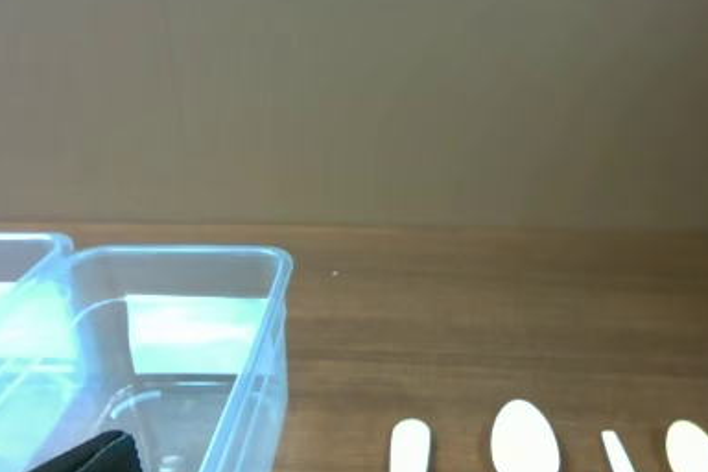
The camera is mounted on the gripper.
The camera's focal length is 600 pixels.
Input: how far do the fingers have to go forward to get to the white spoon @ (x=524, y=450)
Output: 7.5 in.
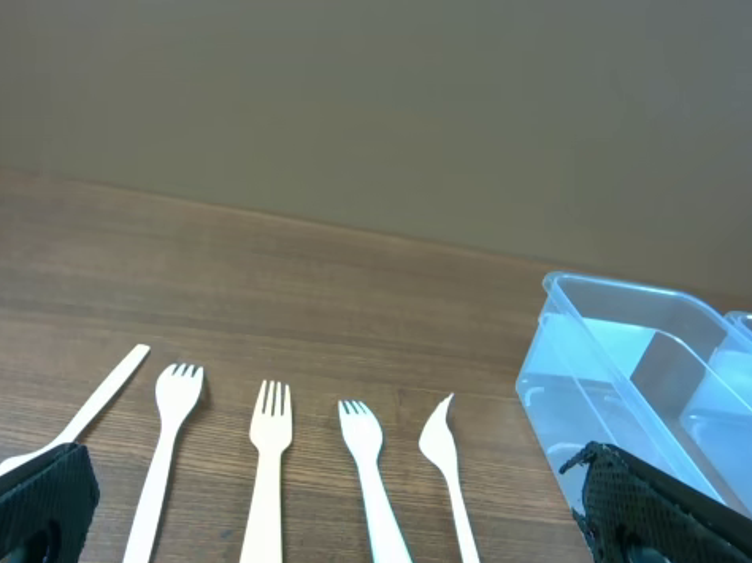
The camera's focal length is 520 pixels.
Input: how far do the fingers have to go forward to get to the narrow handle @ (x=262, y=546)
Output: 4.1 in.
